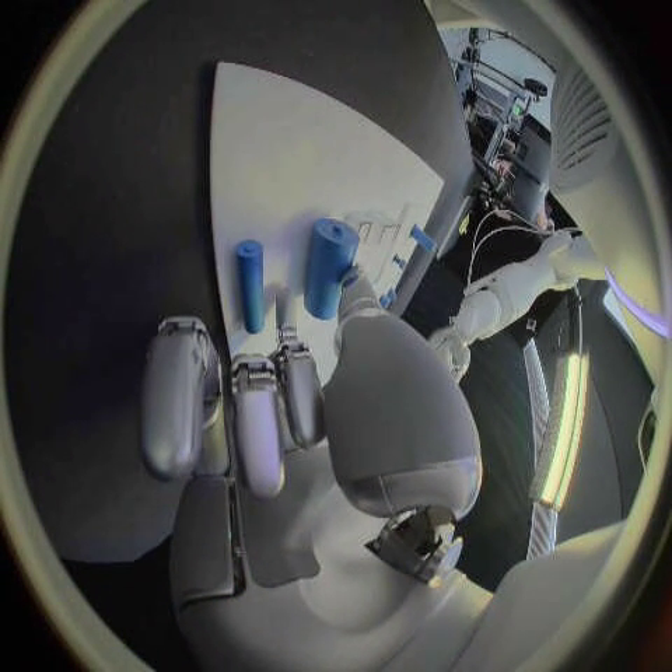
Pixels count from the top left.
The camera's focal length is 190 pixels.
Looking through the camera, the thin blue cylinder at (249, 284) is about 9 centimetres away.
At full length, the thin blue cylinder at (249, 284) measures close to 5 centimetres.
